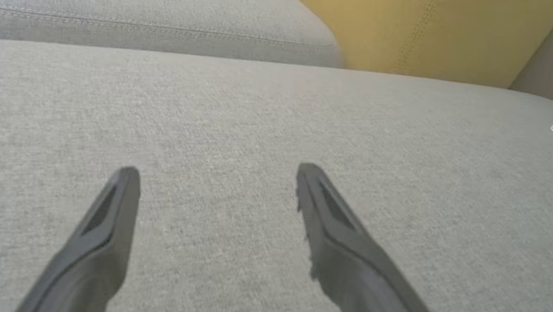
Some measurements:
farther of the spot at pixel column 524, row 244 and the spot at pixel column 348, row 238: The spot at pixel column 524, row 244
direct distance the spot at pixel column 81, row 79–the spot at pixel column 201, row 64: 10.8 centimetres
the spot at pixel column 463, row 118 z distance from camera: 37.7 centimetres
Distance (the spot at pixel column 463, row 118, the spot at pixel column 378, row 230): 21.9 centimetres
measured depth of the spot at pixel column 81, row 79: 23.7 centimetres
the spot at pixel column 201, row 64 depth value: 32.1 centimetres
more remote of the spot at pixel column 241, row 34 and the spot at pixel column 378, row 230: The spot at pixel column 241, row 34
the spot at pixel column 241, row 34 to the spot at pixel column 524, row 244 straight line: 39.9 centimetres
